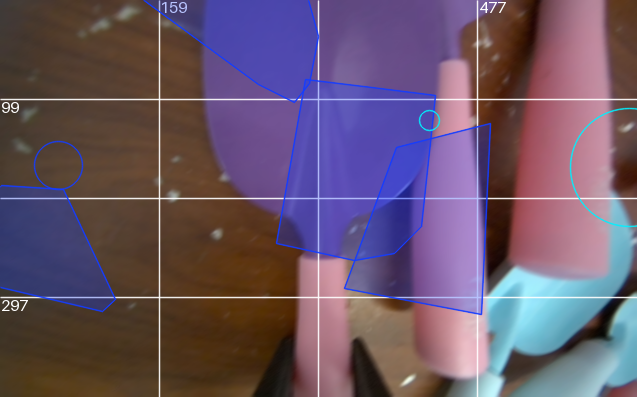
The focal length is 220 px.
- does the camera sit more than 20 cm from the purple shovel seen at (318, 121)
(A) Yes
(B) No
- B
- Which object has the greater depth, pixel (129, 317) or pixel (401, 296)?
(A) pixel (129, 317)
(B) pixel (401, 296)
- B
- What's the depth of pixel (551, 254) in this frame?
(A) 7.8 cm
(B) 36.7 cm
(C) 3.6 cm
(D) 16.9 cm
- A
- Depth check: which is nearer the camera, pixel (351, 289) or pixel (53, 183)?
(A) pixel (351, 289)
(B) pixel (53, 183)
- B
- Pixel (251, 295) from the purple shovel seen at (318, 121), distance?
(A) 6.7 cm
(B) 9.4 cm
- A
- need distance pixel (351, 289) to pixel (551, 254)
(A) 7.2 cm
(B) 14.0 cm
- A
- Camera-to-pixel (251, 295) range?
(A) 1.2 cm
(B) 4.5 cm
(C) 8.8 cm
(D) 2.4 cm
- C
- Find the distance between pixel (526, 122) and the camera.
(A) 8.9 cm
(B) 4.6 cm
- A
